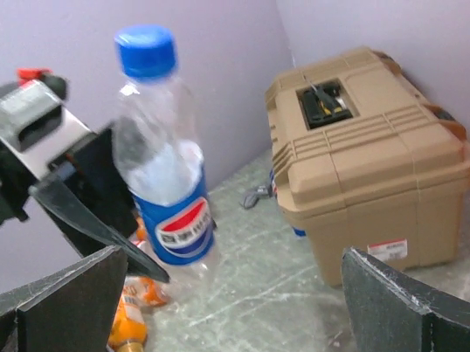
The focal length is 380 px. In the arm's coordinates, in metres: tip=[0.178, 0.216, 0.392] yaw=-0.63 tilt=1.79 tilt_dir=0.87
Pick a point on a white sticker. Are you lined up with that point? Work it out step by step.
White sticker: pixel (389, 251)
Where the gripper would land if it went straight down: below the picture
Offset right in the picture ~ 0.108 m
Offset up in the picture ~ 0.290 m
Picture right, in the arm's axes = (cos(yaw), sin(yaw)) = (cos(-0.63), sin(-0.63)) = (0.808, -0.589)
Picture up, in the arm's axes = (-sin(yaw), cos(yaw)) = (0.589, 0.808)
Move = offset right * picture right + offset up * picture up = 0.108 * (0.808, -0.589) + 0.290 * (0.589, 0.808) = (0.258, 0.171) m
Target = tip + move = (0.178, 0.216) + (0.258, 0.171) = (0.436, 0.387) m
Distance to move = sqrt(0.258**2 + 0.171**2) = 0.310 m
Lined up (within 0.02 m)? 0.310 >= 0.02, so no
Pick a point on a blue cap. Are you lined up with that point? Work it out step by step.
Blue cap: pixel (144, 41)
Where the gripper would land if it went straight down: below the picture
Offset right in the picture ~ -0.027 m
Offset up in the picture ~ 0.097 m
Picture right, in the arm's axes = (cos(yaw), sin(yaw)) = (cos(-0.63), sin(-0.63)) = (0.808, -0.589)
Picture up, in the arm's axes = (-sin(yaw), cos(yaw)) = (0.589, 0.808)
Move = offset right * picture right + offset up * picture up = -0.027 * (0.808, -0.589) + 0.097 * (0.589, 0.808) = (0.035, 0.094) m
Target = tip + move = (0.178, 0.216) + (0.035, 0.094) = (0.213, 0.310) m
Distance to move = sqrt(0.035**2 + 0.094**2) = 0.100 m
Lined up (within 0.02 m)? 0.100 >= 0.02, so no
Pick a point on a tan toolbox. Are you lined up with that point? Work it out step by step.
Tan toolbox: pixel (376, 172)
Where the gripper would land if it went straight down: below the picture
Offset right in the picture ~ 0.106 m
Offset up in the picture ~ 0.282 m
Picture right, in the arm's axes = (cos(yaw), sin(yaw)) = (cos(-0.63), sin(-0.63)) = (0.808, -0.589)
Picture up, in the arm's axes = (-sin(yaw), cos(yaw)) = (0.589, 0.808)
Move = offset right * picture right + offset up * picture up = 0.106 * (0.808, -0.589) + 0.282 * (0.589, 0.808) = (0.252, 0.165) m
Target = tip + move = (0.178, 0.216) + (0.252, 0.165) = (0.430, 0.381) m
Distance to move = sqrt(0.252**2 + 0.165**2) = 0.301 m
Lined up (within 0.02 m)? 0.301 >= 0.02, so no
